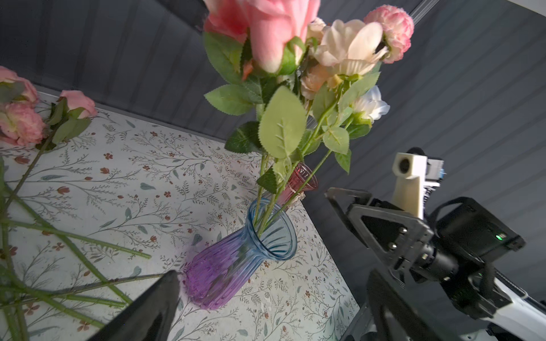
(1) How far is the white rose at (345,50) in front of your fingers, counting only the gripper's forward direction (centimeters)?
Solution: About 18.8 cm, forward only.
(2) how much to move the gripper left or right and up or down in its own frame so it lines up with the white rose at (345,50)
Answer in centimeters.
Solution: To center the white rose at (345,50) on the tool axis, the gripper moves 8.5 cm to the right and 10.5 cm up.
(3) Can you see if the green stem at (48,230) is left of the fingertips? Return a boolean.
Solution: True
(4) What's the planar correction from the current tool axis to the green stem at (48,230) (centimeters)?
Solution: The gripper should go 32.8 cm to the left and 11.1 cm down.
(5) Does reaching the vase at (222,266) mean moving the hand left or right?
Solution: Left, judging by the image.
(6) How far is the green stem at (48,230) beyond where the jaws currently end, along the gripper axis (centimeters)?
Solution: Roughly 15.7 cm.
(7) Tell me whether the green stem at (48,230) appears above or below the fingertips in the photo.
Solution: The green stem at (48,230) appears above the fingertips in the photo.
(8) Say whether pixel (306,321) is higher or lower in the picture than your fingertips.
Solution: Pixel (306,321) is lower in the picture.
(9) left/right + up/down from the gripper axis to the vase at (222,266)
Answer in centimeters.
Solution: In the gripper frame, pointing the fingers straight at the vase at (222,266) calls for a shift of 8.3 cm to the left and 19.4 cm down.
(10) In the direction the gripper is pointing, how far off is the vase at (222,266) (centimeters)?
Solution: Around 16.2 cm to go.
